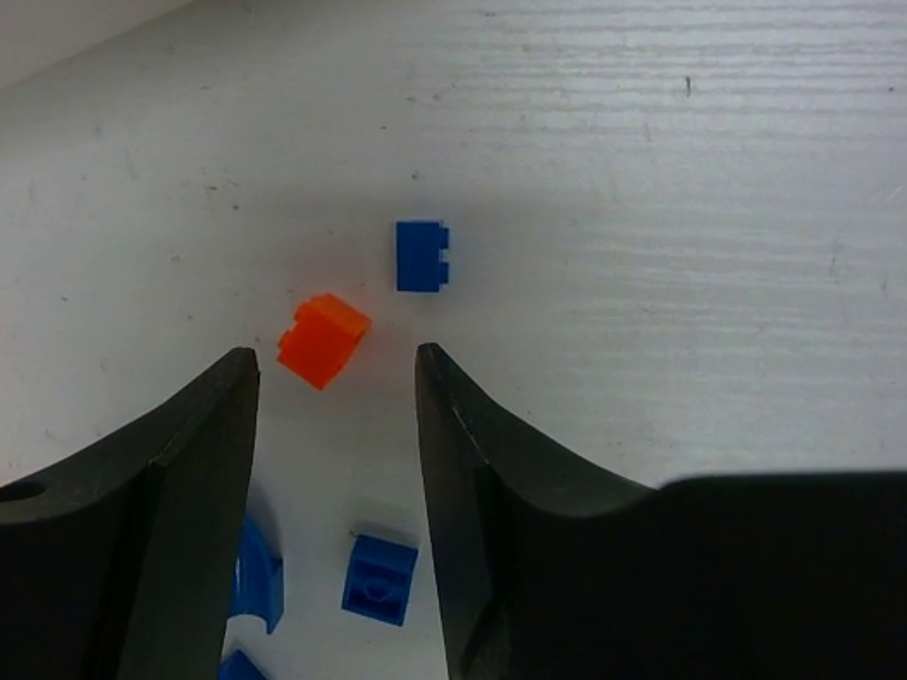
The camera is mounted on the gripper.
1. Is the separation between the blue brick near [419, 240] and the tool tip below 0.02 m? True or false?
false
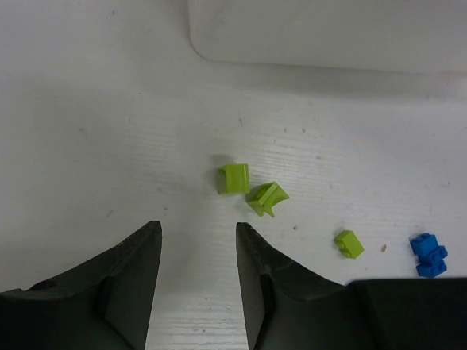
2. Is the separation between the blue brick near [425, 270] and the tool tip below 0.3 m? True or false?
true
